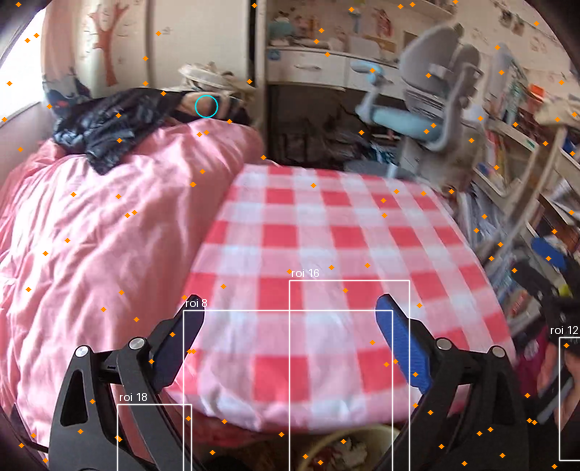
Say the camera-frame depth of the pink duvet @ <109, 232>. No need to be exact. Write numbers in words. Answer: Twenty-six centimetres
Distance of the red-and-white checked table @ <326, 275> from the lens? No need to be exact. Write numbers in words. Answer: Thirty centimetres
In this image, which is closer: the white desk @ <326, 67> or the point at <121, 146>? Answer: The point at <121, 146>
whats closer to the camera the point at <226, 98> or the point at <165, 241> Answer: The point at <165, 241>
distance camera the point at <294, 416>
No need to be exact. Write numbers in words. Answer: Sixteen centimetres
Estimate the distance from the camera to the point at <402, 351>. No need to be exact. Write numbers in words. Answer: Eight centimetres
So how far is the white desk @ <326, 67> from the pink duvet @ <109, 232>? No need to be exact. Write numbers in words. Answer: One hundred fifteen centimetres
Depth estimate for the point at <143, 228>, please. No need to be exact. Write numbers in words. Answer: Twenty-eight centimetres
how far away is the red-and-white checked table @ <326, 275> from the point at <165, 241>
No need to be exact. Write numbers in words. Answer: Twenty-three centimetres
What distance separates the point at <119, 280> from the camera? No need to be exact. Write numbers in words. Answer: Twenty-one centimetres
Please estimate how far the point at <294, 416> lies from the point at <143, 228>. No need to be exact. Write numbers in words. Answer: Thirty-one centimetres
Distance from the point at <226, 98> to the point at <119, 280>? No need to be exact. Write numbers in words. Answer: Sixty-eight centimetres
